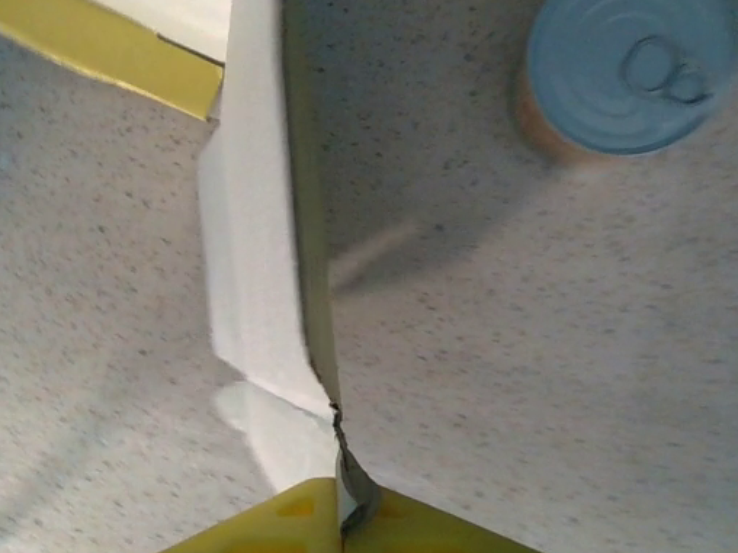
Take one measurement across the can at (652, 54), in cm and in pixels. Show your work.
Physical size ≈ 7.4 cm
Opposite edges: (530, 33), (733, 69)
Size in pixels = sqrt((733 - 530)^2 + (69 - 33)^2) = 206 px
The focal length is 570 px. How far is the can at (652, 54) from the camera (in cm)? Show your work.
Depth = focal length * physical size / size in pixels = 570 * 7.4 / 206 = 20.5 cm
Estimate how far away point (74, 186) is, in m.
0.324
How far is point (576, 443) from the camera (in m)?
0.294
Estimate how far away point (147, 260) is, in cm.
32.2
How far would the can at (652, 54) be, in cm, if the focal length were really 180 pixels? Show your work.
Depth = focal length * physical size / size in pixels = 180 * 7.4 / 206 = 6.5 cm
